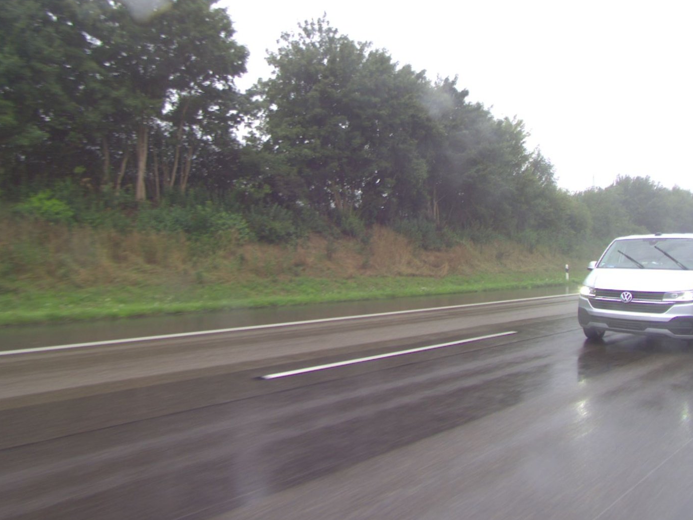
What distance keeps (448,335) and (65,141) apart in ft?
53.8

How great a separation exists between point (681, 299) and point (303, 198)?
17961 millimetres

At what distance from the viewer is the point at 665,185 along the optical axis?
56.6m

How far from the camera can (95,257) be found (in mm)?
15687

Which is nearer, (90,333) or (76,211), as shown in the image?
(90,333)

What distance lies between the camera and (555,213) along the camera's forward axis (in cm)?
4105

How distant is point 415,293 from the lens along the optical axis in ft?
65.7

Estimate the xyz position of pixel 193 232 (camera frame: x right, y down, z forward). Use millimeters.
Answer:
(-6082, -1047, 19533)

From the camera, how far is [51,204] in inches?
628

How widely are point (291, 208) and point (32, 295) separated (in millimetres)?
12657

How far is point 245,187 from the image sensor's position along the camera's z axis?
22.5 metres

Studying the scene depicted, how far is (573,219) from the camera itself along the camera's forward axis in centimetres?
4471

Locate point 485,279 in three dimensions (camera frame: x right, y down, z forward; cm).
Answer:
(767, 101, 2779)

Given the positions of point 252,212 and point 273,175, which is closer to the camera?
point 252,212

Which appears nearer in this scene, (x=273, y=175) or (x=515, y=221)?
(x=273, y=175)

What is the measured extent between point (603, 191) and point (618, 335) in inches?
1830

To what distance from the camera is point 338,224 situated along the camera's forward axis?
26982mm

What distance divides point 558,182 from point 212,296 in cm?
3268

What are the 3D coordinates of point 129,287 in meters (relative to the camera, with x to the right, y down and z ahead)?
(-6.77, 0.83, 15.30)

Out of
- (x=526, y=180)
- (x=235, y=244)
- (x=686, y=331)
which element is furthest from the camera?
(x=526, y=180)

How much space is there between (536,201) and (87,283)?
3185cm

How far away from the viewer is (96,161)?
64.6 feet

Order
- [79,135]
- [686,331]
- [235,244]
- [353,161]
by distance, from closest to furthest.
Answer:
[686,331] → [79,135] → [235,244] → [353,161]
